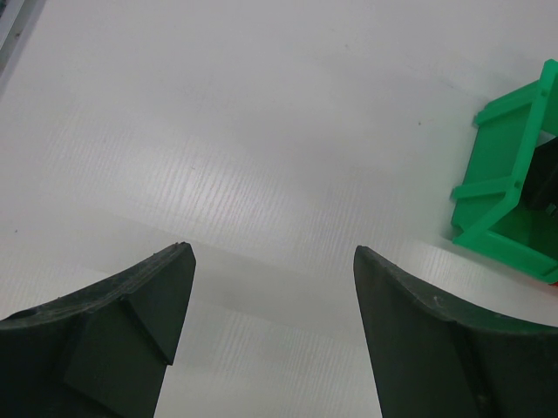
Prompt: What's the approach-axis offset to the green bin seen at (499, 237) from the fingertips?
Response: 0.100 m.

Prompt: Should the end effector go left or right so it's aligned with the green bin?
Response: Right.

